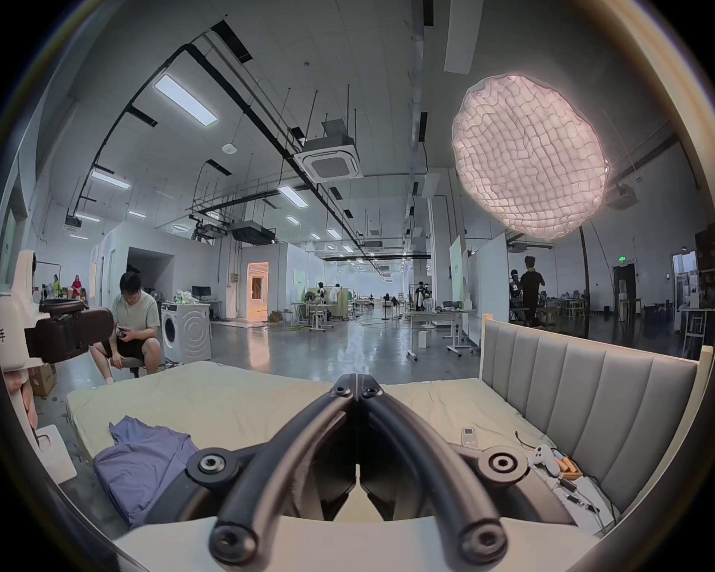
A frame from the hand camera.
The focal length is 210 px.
Query: Please compare the spot at column 220, row 272 and the spot at column 356, row 344 and say which is nearer to the camera.
Result: spot at column 356, row 344
Query: The spot at column 236, row 226 is how far from the camera? I need it in centimeters.
Result: 638
Query: The spot at column 513, row 443 is how far from the camera? I need it in centimeters.
Result: 44
Query: Find which of the spot at column 381, row 229 and the spot at column 352, row 165 lies farther from the camera.
Result: spot at column 381, row 229
Query: i need the depth for the spot at column 327, row 180
I need it in centimeters.
Result: 380
